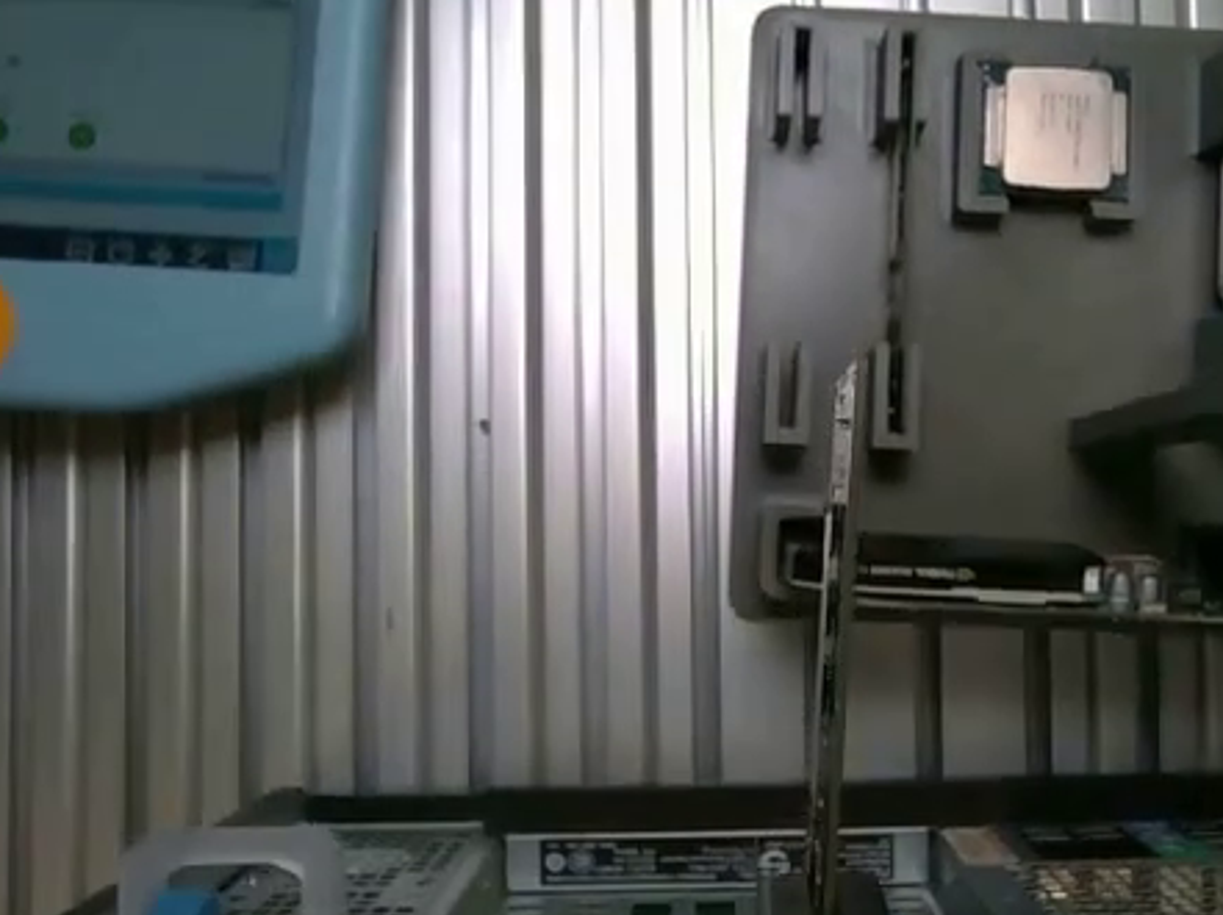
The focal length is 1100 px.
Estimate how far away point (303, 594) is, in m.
0.382
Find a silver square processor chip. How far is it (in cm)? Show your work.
Pixel: (1057, 123)
Endpoints: (989, 126), (1125, 133)
Size in the image = √((1125 − 989)² + (133 − 126)²) = 136 px
Actual size ≈ 4.7 cm
Distance = focal length × actual size ÷ size in the image = 1100 × 4.7 ÷ 136 = 38.0 cm
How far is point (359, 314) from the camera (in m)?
0.356
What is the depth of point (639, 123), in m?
0.393
